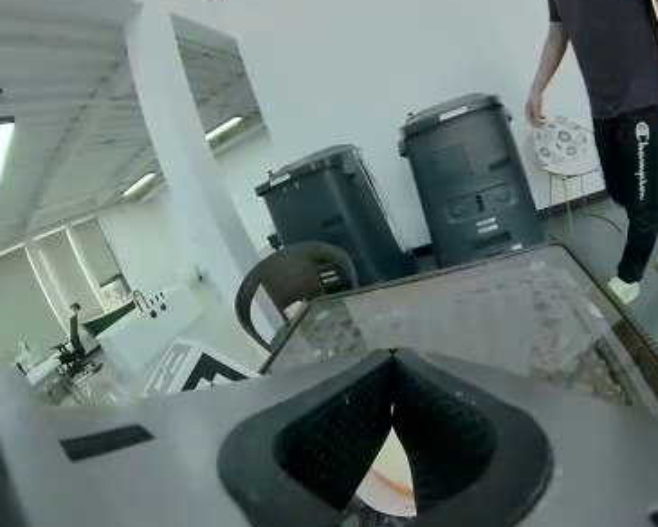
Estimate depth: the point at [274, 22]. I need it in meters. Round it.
1.8 meters

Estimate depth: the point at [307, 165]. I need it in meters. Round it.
1.3 meters

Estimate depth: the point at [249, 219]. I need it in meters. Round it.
5.2 meters

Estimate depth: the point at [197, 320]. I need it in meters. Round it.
4.2 meters

